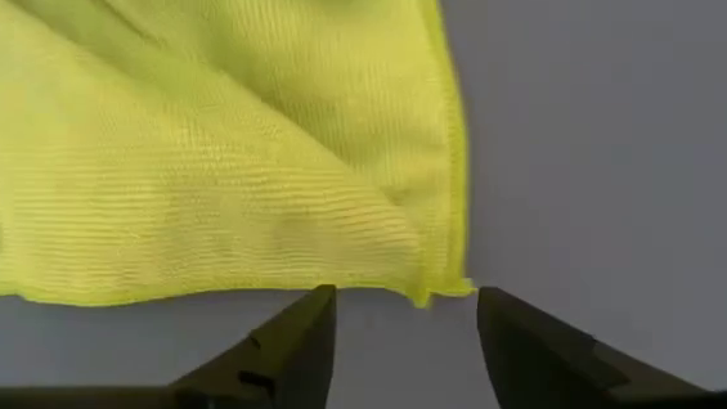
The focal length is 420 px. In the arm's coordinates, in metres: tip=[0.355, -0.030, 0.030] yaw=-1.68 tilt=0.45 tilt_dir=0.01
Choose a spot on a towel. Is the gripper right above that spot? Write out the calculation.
Towel: at (210, 167)
Spot straight below the gripper: (401, 299)
Offset right in the image ≈ -0.049 m
Offset up in the image ≈ 0.034 m
Image right, in the arm's axes = (cos(yaw), sin(yaw)) = (cos(-1.68), sin(-1.68)) = (-0.109, -0.994)
Image up, in the arm's axes = (-sin(yaw), cos(yaw)) = (0.994, -0.109)
Move = offset right · image right + offset up · image up = -0.049 · (-0.109, -0.994) + 0.034 · (0.994, -0.109) = (0.039, 0.045) m
New position = tip + move = (0.355, -0.030) + (0.039, 0.045) = (0.394, 0.015) m
Distance to move = √(0.039² + 0.045²) = 0.060 m
Lined up (within 0.02 m)? 0.060 ≥ 0.02, so no
